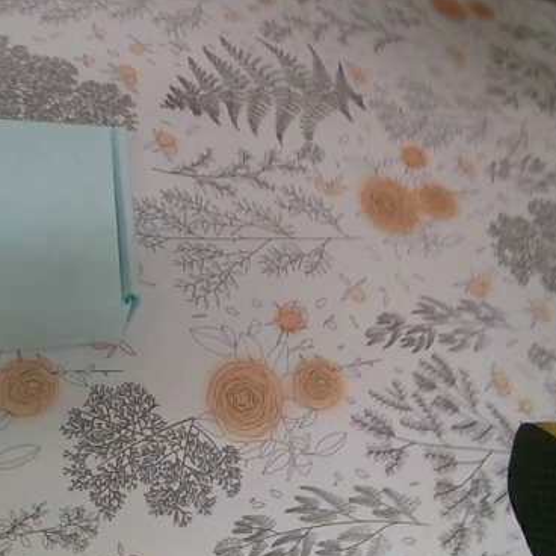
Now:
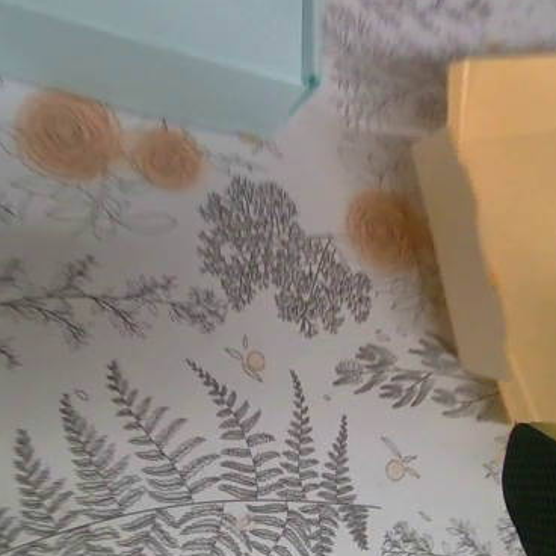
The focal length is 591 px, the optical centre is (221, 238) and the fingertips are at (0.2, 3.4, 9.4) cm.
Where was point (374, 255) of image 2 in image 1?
[239, 423]
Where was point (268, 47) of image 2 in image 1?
[88, 280]
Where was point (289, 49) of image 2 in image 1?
[108, 276]
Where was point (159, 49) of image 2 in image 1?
out of view
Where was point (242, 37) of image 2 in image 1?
[62, 276]
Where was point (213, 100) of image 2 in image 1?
[54, 329]
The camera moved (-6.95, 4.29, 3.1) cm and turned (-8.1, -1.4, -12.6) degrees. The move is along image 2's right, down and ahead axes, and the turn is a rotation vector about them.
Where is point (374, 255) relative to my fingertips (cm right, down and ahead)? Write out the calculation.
Same point in image 1: (239, 423)
Lens distortion: small
With the camera's turn undone = (239, 423) rotated by (8.1, 1.4, 12.6) degrees = (222, 336)
Disparity in x = 222 - 374 = -152 px
Pixels from centre = 222 - 221 = 1 px
Depth = (focal length * move right - pixels from centre * move ahead) / disparity = (591 * (-6.95) - 1 * 3.1) / (-152) = (-4107.45 - 3.1) / (-152) = -4110.55 / (-152) = 27.0 cm
Right of the camera = (x - centre x) * depth / focal length = (374 - 221) * 27.0 / 591 = 7.0 cm
Down from the camera = (y - centre y) * depth / focal length = (255 - 238) * 27.0 / 591 = 0.8 cm
Offset = (right, down, depth) - fingertips = (7.0, 0.8, 27.0) - (0.2, 3.4, 9.4) = (6.8, -2.6, 17.6) cm
Would the fingertips close on that exact spot? no
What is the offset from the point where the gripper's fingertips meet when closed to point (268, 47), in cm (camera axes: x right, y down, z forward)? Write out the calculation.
Same point in image 1: (88, 280)
Lens distortion: small
With the camera's turn undone = (88, 280) rotated by (8.1, 1.4, 12.6) degrees = (106, 169)
Disparity in x = 106 - 268 = -162 px
Pixels from centre = 106 - 221 = -115 px
Depth = (focal length * move right - pixels from centre * move ahead) / disparity = (591 * (-6.95) - (-115) * 3.1) / (-162) = (-4107.45 - (-356.5)) / (-162) = -3750.95 / (-162) = 23.2 cm
Right of the camera = (x - centre x) * depth / focal length = (268 - 221) * 23.2 / 591 = 1.8 cm
Down from the camera = (y - centre y) * depth / focal length = (47 - 238) * 23.2 / 591 = -7.5 cm
Offset = (right, down, depth) - fingertips = (1.8, -7.5, 23.2) - (0.2, 3.4, 9.4) = (1.6, -10.9, 13.8) cm
Would the fingertips close on that exact spot? no
